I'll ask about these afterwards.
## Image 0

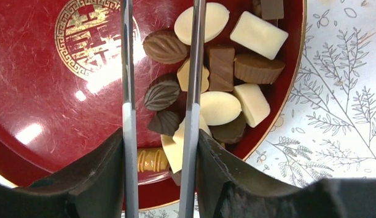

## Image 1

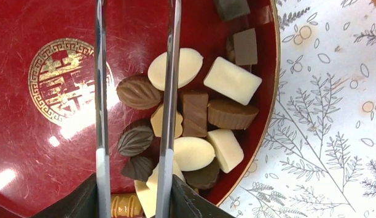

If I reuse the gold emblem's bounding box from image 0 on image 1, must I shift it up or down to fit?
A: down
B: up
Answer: A: down
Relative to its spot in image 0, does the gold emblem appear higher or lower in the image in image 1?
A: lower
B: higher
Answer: A: lower
